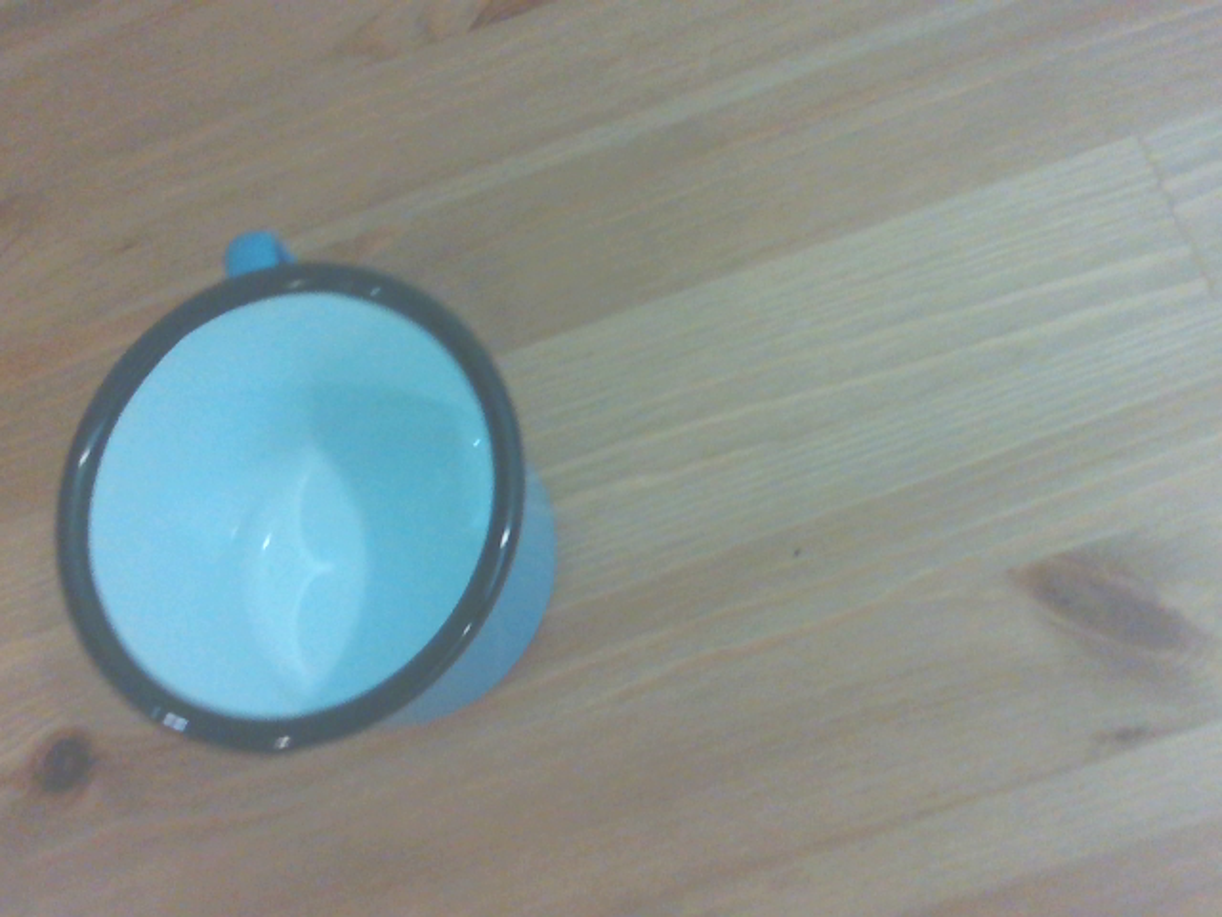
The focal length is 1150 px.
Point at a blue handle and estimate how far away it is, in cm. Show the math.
Position in the image: (260, 249)
Opposite edges: (225, 258), (283, 244)
Span in pixels = √((283 − 225)² + (258 − 244)²) = 60 px
Actual span ≈ 1.3 cm
Distance from the camera = focal length × actual span ÷ span in pixels = 1150 × 1.3 ÷ 60 = 24.9 cm
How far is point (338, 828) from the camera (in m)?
0.283
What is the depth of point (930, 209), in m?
0.303
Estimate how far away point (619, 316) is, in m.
0.306
